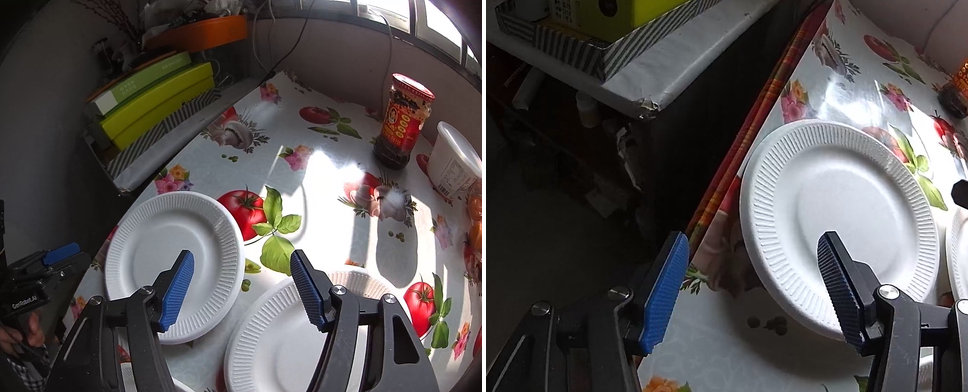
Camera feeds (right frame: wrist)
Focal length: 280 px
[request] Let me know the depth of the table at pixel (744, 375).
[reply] Around 14.1 cm.
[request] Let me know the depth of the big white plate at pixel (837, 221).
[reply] Around 19.7 cm.
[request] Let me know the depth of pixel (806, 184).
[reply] Around 20.4 cm.
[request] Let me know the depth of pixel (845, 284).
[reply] Around 8.0 cm.
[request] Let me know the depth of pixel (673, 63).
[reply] Around 24.7 cm.
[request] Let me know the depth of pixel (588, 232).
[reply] Around 75.8 cm.
